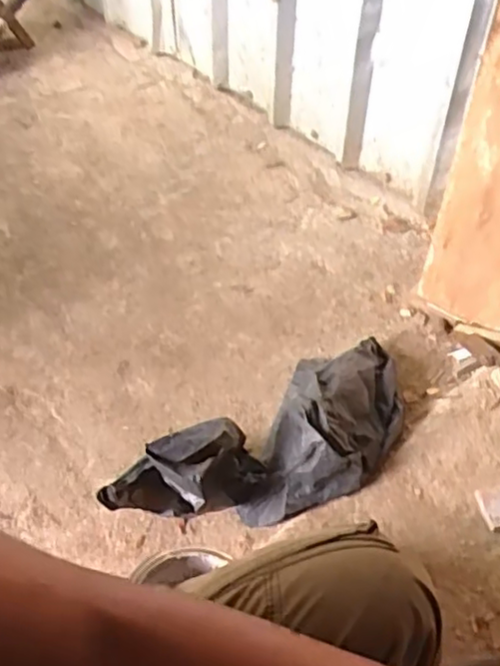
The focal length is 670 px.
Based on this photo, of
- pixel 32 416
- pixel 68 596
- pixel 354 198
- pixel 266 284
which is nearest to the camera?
pixel 68 596

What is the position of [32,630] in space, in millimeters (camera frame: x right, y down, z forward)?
(-109, 149, 327)

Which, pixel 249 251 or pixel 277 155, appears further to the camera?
pixel 277 155

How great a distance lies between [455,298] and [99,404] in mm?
654

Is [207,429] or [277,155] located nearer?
[207,429]

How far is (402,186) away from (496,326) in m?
0.49

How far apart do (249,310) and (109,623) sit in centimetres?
98.1

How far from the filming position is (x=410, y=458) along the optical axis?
995 mm

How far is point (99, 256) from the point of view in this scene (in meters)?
1.44

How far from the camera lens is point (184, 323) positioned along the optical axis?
4.074 ft

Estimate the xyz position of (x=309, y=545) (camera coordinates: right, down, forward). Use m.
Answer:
(0.041, 0.145, 0.448)

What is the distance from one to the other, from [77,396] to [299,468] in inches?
17.00

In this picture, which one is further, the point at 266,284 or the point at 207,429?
the point at 266,284

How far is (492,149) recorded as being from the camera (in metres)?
1.08

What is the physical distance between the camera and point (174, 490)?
85.5 cm

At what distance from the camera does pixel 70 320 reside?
4.174 feet

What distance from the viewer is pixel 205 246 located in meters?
1.42

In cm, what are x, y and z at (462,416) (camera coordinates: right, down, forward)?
(33.3, 13.2, 104.7)

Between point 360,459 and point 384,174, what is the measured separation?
826 mm

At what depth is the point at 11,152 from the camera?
165.3cm

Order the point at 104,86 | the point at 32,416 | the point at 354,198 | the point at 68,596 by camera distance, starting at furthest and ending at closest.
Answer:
the point at 104,86, the point at 354,198, the point at 32,416, the point at 68,596

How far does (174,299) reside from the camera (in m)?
1.31

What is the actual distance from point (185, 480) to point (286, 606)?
42.8 centimetres
